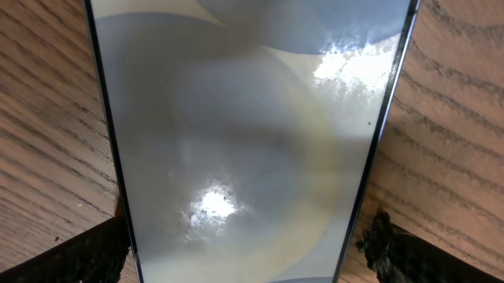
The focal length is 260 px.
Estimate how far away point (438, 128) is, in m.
0.08
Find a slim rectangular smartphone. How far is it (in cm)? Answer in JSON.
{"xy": [247, 82], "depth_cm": 7.2}
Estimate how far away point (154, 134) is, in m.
0.08
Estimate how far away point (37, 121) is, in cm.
7.8
